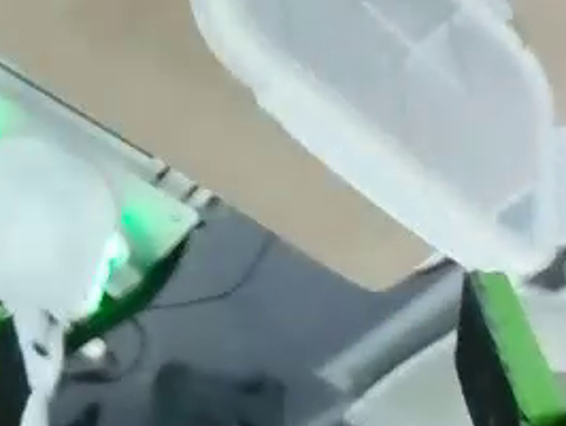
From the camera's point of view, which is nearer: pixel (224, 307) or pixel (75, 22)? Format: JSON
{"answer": "pixel (75, 22)"}

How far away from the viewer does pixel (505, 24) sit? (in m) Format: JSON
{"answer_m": 0.38}

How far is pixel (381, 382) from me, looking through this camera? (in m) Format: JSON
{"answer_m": 2.03}

